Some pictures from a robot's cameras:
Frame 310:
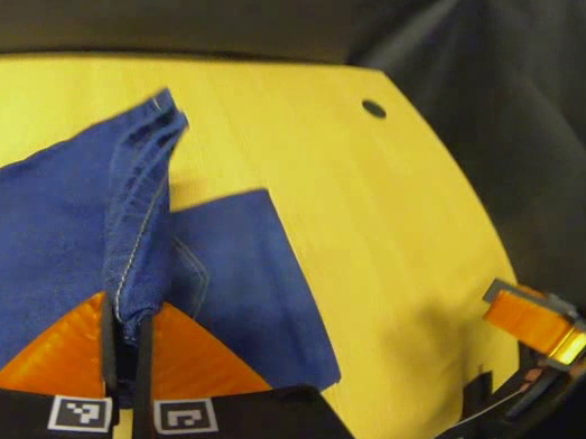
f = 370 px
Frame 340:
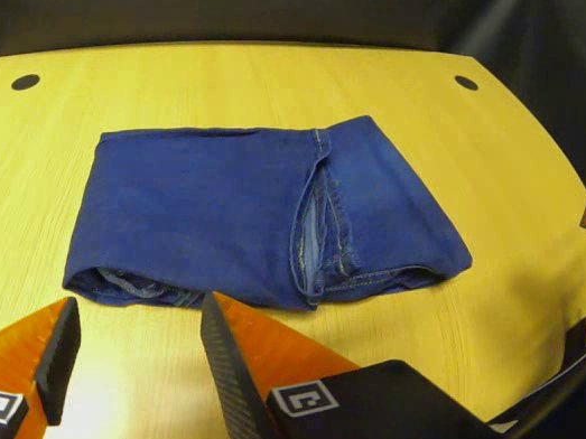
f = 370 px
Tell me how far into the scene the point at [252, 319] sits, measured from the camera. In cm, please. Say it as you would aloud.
Thirteen centimetres.
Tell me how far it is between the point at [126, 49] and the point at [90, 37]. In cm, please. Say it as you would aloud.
Eight centimetres.
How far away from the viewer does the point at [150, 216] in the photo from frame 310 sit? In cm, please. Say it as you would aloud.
Fourteen centimetres.
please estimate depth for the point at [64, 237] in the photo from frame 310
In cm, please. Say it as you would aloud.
Twenty-five centimetres.
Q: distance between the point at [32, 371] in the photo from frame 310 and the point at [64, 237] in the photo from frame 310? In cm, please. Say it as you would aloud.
Twenty-one centimetres.
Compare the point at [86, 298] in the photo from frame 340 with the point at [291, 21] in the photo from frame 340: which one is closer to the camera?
The point at [86, 298] in the photo from frame 340.
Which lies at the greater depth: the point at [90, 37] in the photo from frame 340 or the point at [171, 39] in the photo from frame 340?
The point at [171, 39] in the photo from frame 340.
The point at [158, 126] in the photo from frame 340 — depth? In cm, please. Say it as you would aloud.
Forty centimetres.
